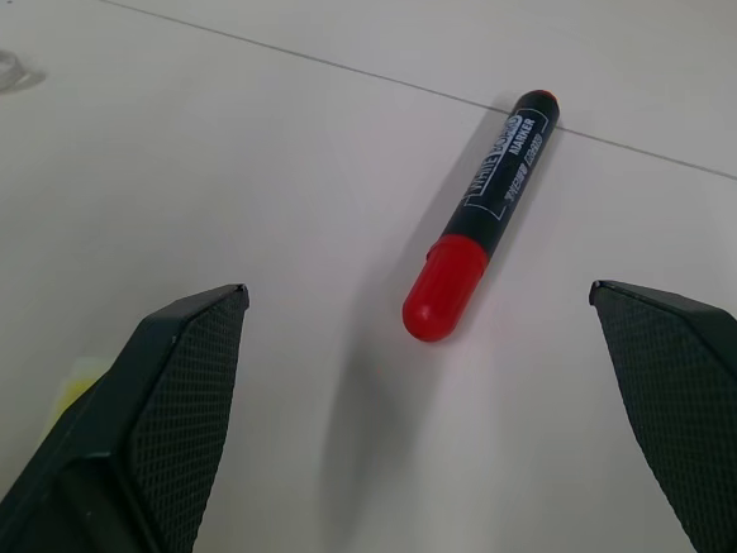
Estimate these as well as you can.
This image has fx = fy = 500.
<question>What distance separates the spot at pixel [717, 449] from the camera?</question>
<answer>around 6.5 centimetres</answer>
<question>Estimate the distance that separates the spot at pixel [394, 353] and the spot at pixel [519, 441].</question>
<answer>around 4.1 centimetres</answer>
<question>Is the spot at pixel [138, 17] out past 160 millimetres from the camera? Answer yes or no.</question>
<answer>yes</answer>
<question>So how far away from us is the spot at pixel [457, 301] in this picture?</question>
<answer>around 13.9 centimetres</answer>
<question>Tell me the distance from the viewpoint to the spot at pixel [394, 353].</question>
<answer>around 14.6 centimetres</answer>
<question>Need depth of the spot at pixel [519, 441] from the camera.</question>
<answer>around 13.2 centimetres</answer>
